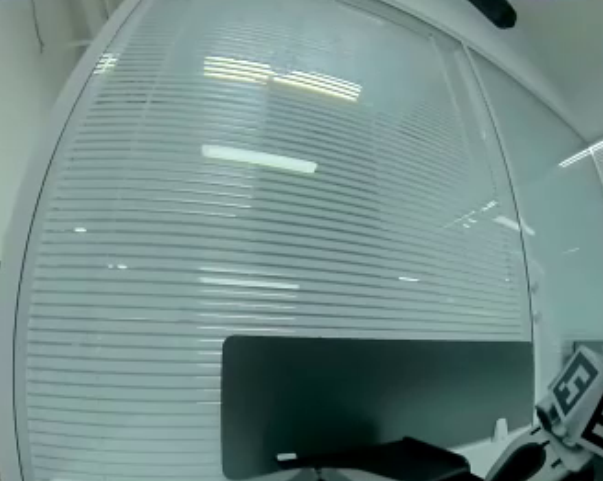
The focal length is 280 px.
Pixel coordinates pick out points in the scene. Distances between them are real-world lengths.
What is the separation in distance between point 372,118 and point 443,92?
41.0 centimetres

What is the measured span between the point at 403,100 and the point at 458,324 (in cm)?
66.3

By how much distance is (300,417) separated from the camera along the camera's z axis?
0.378 m

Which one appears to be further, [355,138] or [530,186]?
[530,186]

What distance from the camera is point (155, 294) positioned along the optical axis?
43.3 cm

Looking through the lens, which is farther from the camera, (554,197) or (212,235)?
(554,197)

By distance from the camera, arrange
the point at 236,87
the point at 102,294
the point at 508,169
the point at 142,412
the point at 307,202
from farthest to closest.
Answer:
the point at 508,169, the point at 236,87, the point at 307,202, the point at 102,294, the point at 142,412

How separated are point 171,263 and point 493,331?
751mm

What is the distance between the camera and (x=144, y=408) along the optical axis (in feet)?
1.158

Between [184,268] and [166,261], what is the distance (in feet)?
0.113

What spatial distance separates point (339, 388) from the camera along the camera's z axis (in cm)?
41.2

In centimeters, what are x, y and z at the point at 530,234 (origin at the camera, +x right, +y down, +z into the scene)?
(75.1, -6.9, 78.2)

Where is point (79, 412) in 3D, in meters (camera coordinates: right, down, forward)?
(-0.367, 0.245, 0.322)

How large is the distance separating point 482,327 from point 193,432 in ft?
2.237

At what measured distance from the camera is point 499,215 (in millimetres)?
759

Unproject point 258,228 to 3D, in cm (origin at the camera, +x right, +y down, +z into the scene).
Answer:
(-8.0, -2.3, 52.9)

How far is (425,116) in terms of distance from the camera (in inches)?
32.09

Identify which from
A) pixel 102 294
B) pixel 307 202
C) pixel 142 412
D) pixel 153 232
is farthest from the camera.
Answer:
pixel 307 202

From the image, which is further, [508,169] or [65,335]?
[508,169]

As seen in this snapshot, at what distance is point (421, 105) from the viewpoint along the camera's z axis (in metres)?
0.834

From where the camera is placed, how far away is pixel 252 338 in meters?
0.409

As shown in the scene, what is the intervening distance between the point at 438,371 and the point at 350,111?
0.658m

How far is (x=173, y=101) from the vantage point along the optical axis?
59.4 centimetres
